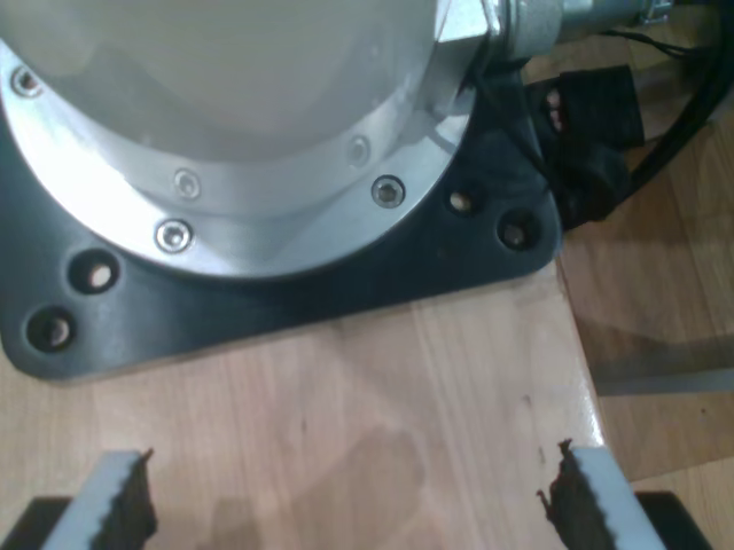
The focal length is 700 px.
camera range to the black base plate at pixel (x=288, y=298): 0.17 m
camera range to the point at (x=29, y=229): 0.18 m
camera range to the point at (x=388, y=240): 0.17 m
